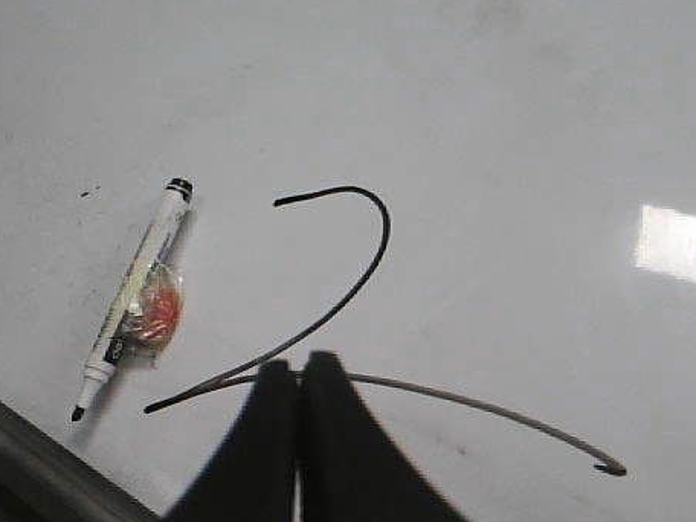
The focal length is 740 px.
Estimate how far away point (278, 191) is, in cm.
41.5
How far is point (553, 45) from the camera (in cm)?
39.2
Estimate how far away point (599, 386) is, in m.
0.30
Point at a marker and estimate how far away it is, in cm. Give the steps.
Pixel: (154, 246)
Edges: (74, 419), (184, 181)
Size in pixels = sqrt((184 - 74)^2 + (419 - 181)^2) = 262 px
True size ≈ 13.6 cm
Depth = focal length * true size / size in pixels = 740 * 13.6 / 262 = 38.4 cm
